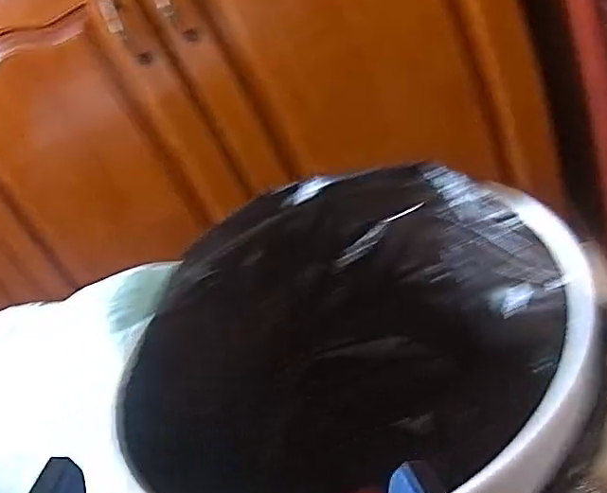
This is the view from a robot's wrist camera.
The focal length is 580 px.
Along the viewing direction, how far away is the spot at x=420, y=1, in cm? Roughly 69.0 cm from the viewpoint.
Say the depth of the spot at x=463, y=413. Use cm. It's roughly 33.3 cm from the lens.
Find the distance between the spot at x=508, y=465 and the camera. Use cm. The depth is 14.7 cm.
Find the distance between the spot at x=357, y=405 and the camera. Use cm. The camera is 35.4 cm from the spot at x=357, y=405.
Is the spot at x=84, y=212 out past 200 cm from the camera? No
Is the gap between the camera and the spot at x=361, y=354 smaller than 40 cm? Yes
